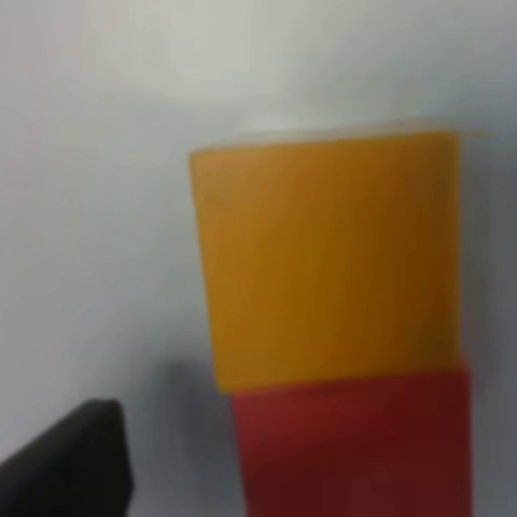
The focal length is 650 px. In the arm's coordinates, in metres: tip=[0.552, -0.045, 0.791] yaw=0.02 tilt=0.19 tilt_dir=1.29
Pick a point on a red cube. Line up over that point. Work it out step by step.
Red cube: at (354, 442)
Spot straight below the gripper: (353, 422)
Gap right in the image ≈ 0.000 m
Gap up in the image ≈ -0.001 m
Image right, in the arm's axes = (cos(yaw), sin(yaw)) = (cos(0.02), sin(0.02)) = (1.000, 0.020)
Image up, in the arm's axes = (-sin(yaw), cos(yaw)) = (-0.020, 1.000)
Move = gap right * image right + gap up * image up = 0.000 * (1.000, 0.020) + (-0.001) * (-0.020, 1.000) = (0.000, -0.001) m
Target = tip + move = (0.552, -0.045) + (0.000, -0.001) = (0.552, -0.046) m
Length of the move = sqrt(0.000^2 + (-0.001)^2) = 0.001 m
Lined up before the move (within 0.02 m)? 0.001 < 0.02, so yes
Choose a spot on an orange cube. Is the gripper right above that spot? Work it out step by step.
Orange cube: at (332, 259)
Spot straight below the gripper: (353, 422)
Gap right in the image ≈ -0.004 m
Gap up in the image ≈ 0.032 m
Image right, in the arm's axes = (cos(yaw), sin(yaw)) = (cos(0.02), sin(0.02)) = (1.000, 0.020)
Image up, in the arm's axes = (-sin(yaw), cos(yaw)) = (-0.020, 1.000)
Move = gap right * image right + gap up * image up = -0.004 * (1.000, 0.020) + 0.032 * (-0.020, 1.000) = (-0.005, 0.032) m
Target = tip + move = (0.552, -0.045) + (-0.005, 0.032) = (0.547, -0.013) m
Length of the move = sqrt((-0.005)^2 + 0.032^2) = 0.032 m
Lined up (within 0.02 m)? 0.032 >= 0.02, so no
